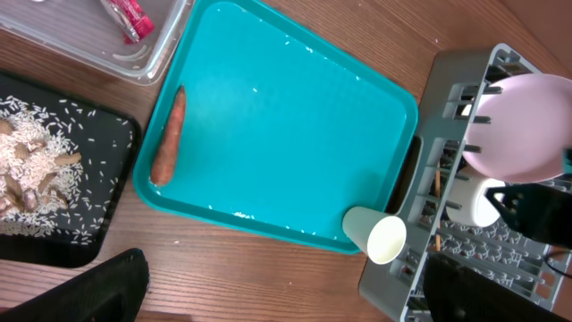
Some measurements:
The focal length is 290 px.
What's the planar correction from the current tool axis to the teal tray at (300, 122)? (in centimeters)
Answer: 2.1 right, then 6.9 down
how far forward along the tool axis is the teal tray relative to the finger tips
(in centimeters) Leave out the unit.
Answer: 35.7
